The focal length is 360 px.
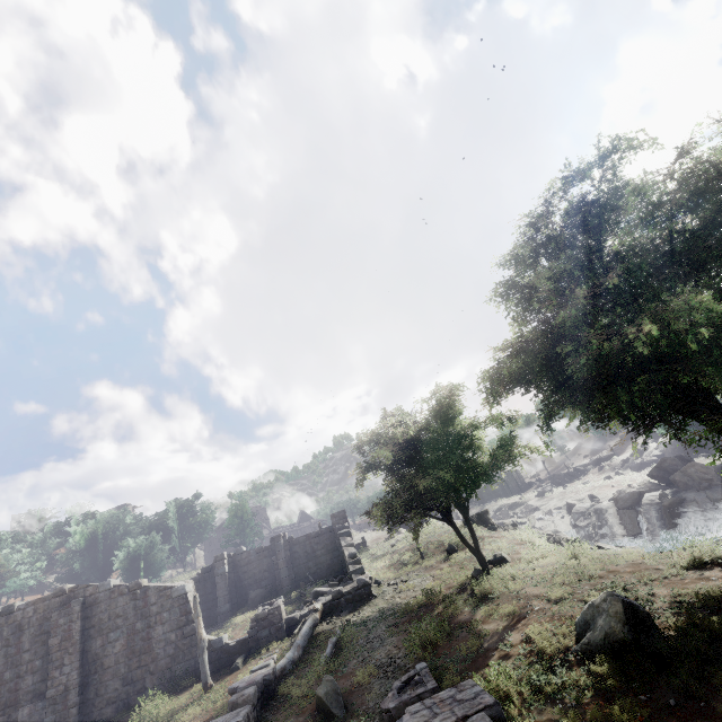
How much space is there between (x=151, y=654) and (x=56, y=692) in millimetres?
3868

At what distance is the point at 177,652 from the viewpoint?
17.6 metres

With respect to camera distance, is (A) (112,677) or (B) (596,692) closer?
(B) (596,692)

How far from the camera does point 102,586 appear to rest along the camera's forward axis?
61.2 feet

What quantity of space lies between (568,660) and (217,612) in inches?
943

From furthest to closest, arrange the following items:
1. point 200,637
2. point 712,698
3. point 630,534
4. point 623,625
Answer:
point 630,534
point 200,637
point 623,625
point 712,698

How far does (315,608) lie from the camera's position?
17.9 metres

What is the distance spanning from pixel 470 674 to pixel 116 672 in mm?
17337

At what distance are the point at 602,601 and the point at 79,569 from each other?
204 feet

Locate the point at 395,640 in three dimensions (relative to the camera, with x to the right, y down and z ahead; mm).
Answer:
(1302, 10562, 13656)

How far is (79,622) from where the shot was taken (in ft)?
57.8

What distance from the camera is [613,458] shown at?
73.8 meters

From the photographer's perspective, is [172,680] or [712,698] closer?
[712,698]

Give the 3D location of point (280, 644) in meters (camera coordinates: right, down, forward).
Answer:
(-3.88, 13.63, 17.34)

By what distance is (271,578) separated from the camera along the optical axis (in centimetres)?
2727

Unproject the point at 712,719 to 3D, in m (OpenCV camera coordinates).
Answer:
(5.94, 6.05, 6.10)

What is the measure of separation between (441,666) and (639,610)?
576 centimetres

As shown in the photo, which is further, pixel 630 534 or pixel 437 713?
pixel 630 534

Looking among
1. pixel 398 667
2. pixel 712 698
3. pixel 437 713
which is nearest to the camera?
pixel 437 713

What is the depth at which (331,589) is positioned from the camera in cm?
1997

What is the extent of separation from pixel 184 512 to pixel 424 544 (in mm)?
46875

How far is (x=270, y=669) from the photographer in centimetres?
1355

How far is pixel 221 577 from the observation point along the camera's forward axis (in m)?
26.2
